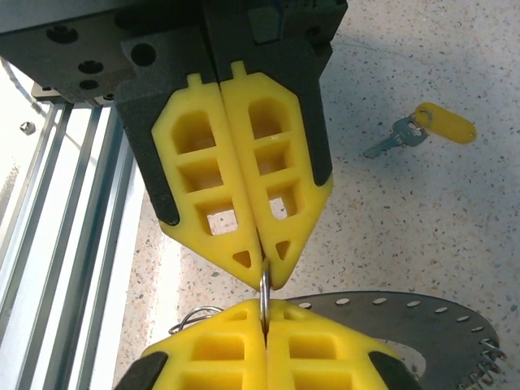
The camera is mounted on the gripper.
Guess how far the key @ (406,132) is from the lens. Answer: 9.9 inches.
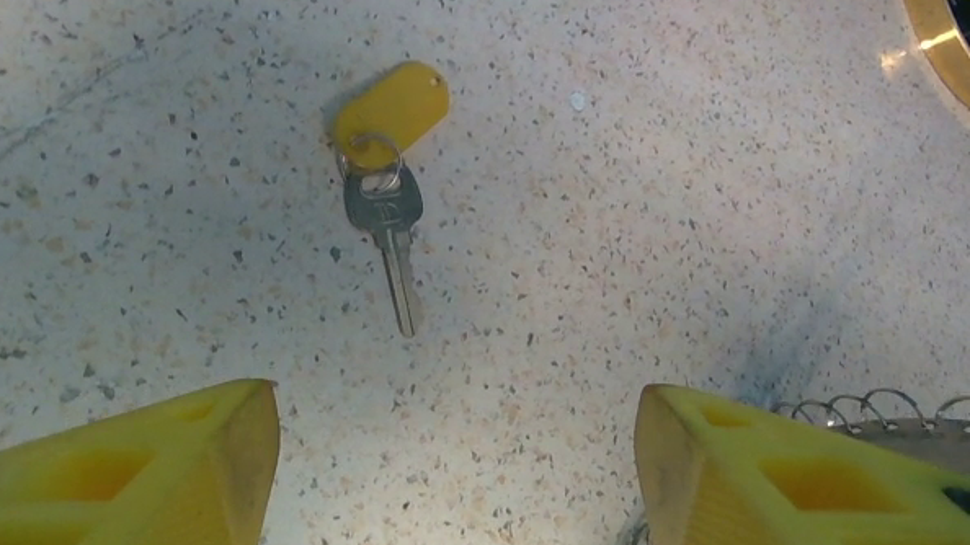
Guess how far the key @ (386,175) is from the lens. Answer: 7.9 inches.
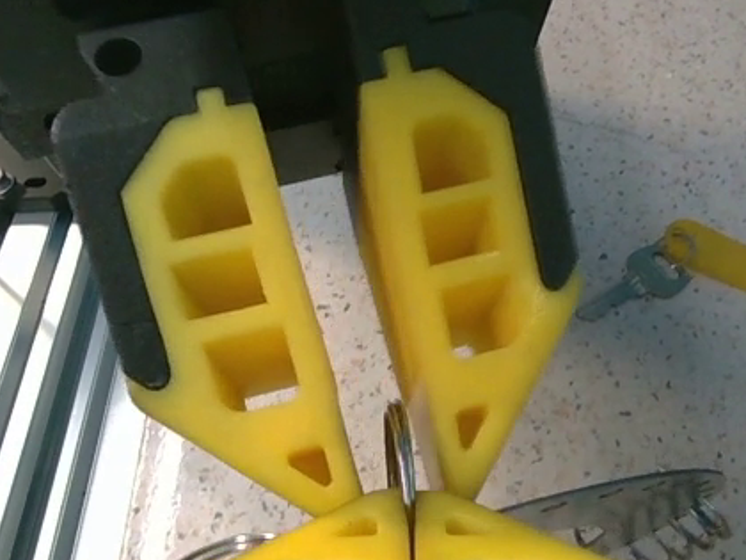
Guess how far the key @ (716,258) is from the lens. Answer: 11.9 inches.
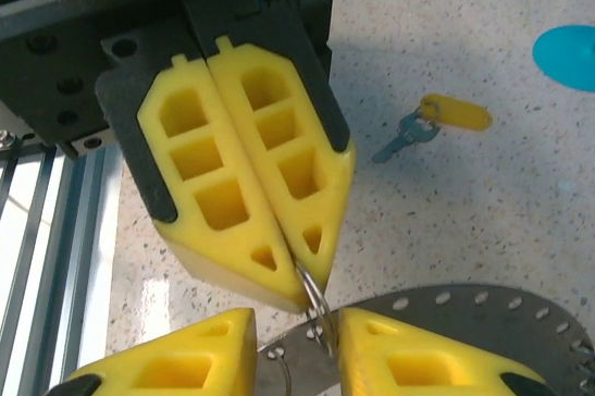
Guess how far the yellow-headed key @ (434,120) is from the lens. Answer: 11.7 inches.
